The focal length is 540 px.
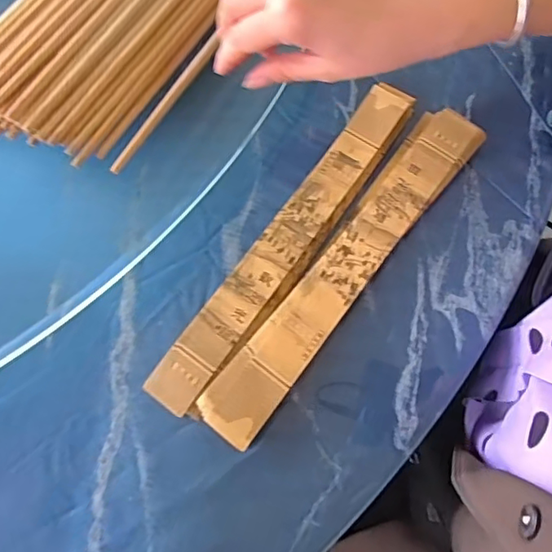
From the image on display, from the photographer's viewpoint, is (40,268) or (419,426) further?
(40,268)

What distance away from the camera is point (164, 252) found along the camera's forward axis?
404 millimetres

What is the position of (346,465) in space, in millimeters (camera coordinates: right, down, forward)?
(46, 114, 353)

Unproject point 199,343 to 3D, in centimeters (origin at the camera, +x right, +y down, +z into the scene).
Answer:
(-4.6, 4.1, 37.3)

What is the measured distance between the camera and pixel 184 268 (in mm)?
400

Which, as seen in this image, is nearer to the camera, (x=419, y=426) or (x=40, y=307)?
(x=419, y=426)

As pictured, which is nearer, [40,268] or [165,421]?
[165,421]

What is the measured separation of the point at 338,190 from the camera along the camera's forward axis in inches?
15.13

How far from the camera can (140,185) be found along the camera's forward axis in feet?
1.372

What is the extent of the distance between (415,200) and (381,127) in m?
0.066

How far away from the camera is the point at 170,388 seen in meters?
0.369

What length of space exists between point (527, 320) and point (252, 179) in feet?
0.718

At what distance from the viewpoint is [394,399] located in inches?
14.11

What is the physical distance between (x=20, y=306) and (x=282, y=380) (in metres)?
0.187

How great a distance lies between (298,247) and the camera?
0.377 meters

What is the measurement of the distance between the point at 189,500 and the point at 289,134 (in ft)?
0.827

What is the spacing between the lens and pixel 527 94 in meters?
0.391

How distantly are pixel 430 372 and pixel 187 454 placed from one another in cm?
15.9

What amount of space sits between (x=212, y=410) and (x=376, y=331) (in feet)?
0.371

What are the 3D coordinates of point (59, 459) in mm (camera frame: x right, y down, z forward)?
(-128, 108, 382)

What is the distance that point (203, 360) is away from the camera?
37.0cm
